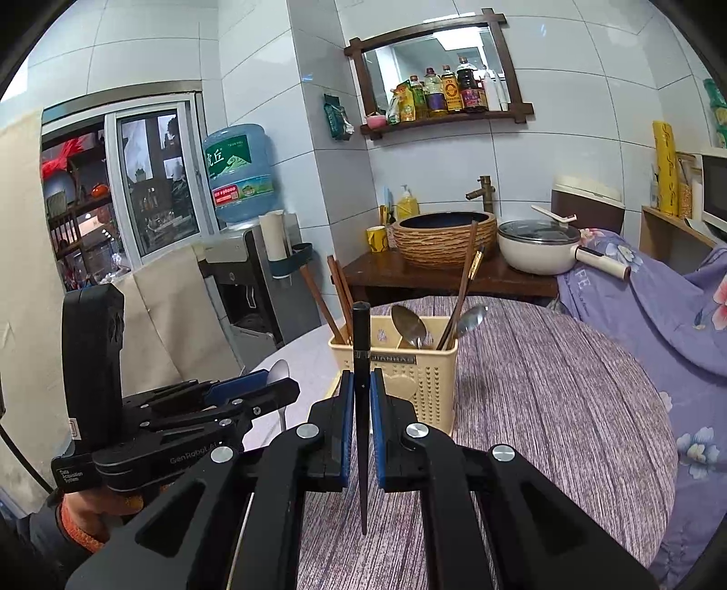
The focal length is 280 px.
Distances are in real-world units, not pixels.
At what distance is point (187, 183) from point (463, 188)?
124.2 cm

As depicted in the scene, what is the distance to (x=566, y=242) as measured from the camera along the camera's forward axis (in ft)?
2.01

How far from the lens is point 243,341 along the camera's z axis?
1.18 m

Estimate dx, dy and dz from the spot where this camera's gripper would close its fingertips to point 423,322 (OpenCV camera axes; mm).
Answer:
(71, -17, 200)

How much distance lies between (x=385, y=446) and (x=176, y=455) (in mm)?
95

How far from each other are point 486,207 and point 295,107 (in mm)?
858

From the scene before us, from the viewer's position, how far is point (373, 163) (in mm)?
1229

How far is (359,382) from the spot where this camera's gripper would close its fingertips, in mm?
17

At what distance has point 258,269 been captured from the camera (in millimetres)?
957

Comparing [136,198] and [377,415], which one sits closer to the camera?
[377,415]

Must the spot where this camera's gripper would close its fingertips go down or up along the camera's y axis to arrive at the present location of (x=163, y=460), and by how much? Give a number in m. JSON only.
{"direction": "down", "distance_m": 0.033}

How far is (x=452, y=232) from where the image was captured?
0.80 metres

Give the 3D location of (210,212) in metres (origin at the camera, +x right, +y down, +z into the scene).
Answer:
(-0.703, -0.432, 1.096)

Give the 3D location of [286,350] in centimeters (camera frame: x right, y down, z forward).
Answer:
(-17.5, 10.0, 61.3)

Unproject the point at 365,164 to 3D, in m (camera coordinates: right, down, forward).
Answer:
(0.014, -0.668, 1.204)

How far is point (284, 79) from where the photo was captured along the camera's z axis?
799mm

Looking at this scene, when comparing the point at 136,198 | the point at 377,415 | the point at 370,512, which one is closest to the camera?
the point at 377,415

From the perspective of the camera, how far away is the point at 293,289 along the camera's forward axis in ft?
3.67

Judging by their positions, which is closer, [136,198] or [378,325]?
[378,325]

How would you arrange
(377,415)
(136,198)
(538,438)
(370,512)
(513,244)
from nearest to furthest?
(377,415) → (370,512) → (538,438) → (513,244) → (136,198)

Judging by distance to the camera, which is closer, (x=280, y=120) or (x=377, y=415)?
(x=377, y=415)

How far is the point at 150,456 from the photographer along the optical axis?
82 mm

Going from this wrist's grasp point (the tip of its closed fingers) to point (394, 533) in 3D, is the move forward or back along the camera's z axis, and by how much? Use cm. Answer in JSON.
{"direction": "forward", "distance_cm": 9.4}

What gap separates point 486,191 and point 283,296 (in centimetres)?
91.2

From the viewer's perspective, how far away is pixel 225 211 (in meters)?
0.94

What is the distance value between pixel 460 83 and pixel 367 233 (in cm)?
78.8

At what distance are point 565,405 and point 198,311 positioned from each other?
1.27m
